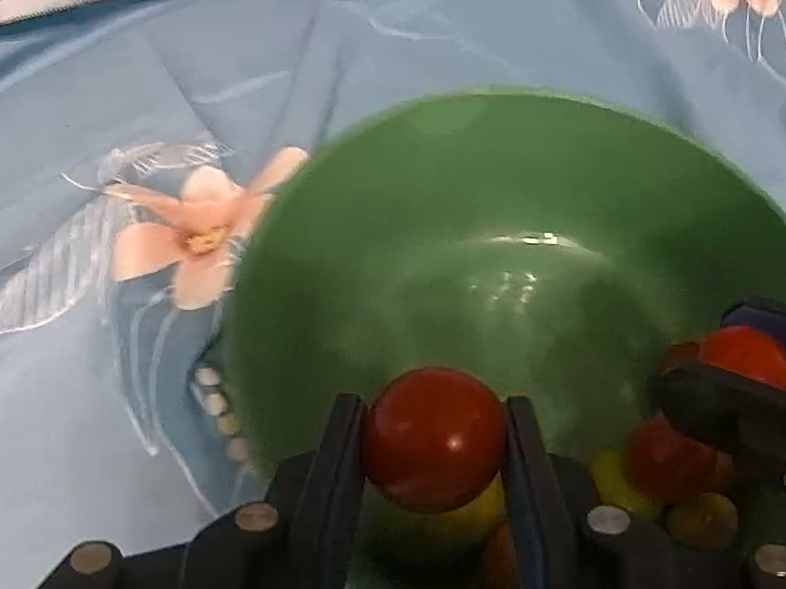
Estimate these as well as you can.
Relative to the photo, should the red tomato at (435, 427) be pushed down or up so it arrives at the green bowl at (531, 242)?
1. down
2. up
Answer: 2.
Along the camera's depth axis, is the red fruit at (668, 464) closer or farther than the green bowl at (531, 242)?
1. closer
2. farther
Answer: 1.
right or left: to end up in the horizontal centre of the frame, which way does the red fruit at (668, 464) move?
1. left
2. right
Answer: 1.
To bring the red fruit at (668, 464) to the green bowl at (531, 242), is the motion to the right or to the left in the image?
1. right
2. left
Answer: 2.
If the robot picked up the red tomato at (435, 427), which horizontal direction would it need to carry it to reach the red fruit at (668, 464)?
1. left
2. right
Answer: 2.
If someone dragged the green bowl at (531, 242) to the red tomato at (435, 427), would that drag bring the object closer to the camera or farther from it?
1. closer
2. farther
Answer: 1.
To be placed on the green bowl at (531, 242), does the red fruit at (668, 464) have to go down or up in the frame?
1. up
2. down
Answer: 1.
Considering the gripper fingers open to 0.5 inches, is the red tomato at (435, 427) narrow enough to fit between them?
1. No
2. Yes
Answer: 1.
